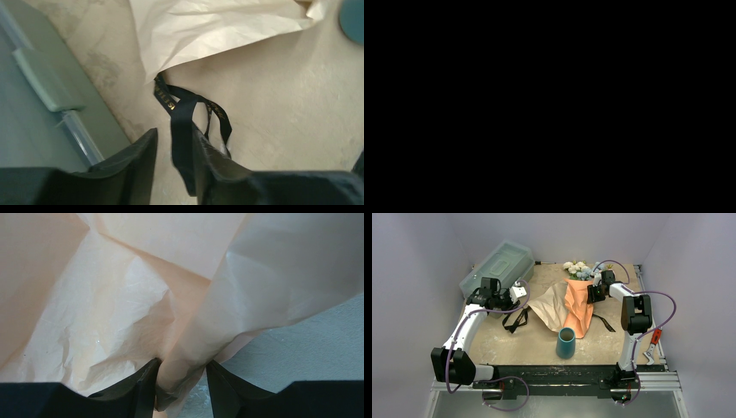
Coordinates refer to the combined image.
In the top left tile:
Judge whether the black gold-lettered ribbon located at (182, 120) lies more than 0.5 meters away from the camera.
Nope.

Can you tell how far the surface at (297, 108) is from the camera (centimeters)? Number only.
28.7

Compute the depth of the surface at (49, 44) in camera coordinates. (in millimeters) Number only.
292

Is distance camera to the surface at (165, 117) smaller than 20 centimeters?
Nope.

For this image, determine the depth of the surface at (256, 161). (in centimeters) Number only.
30.1

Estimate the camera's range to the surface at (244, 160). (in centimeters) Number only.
30.4

